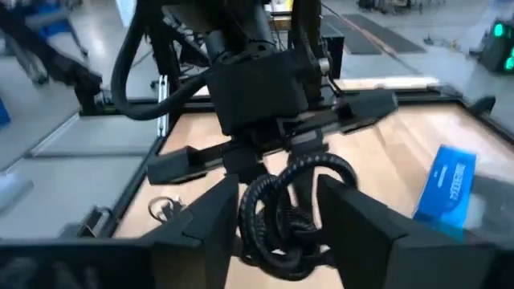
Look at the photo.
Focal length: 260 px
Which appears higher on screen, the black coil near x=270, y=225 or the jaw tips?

The jaw tips.

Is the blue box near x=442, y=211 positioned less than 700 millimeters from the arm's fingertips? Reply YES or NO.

YES.

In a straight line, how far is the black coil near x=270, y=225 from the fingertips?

1.6 centimeters.

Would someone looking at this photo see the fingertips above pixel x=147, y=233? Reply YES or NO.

YES.

